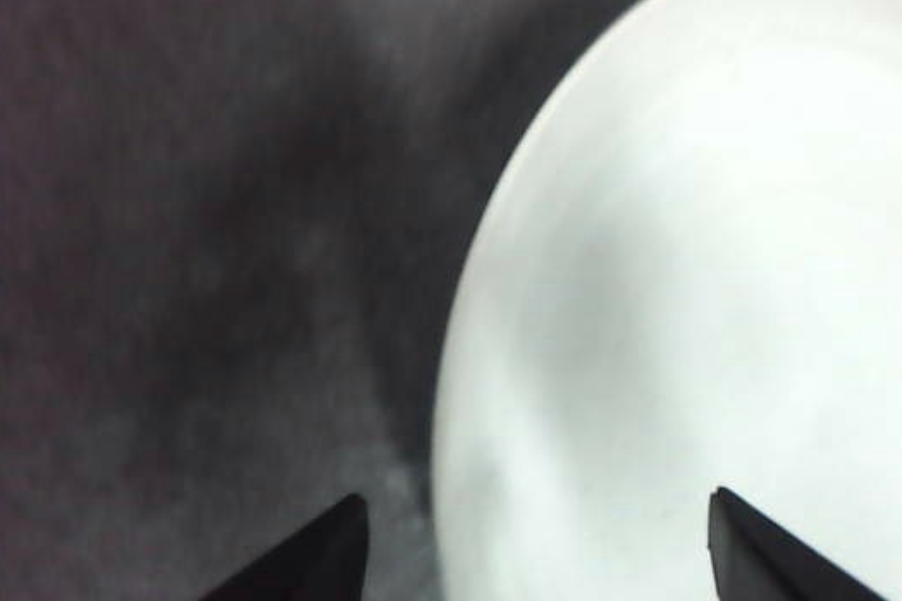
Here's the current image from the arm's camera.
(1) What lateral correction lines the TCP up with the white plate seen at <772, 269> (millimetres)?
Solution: right by 54 millimetres
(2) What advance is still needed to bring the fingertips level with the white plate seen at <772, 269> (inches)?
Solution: 3.0 inches
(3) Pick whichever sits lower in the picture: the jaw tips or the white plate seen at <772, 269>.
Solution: the jaw tips
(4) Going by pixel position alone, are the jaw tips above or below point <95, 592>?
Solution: above
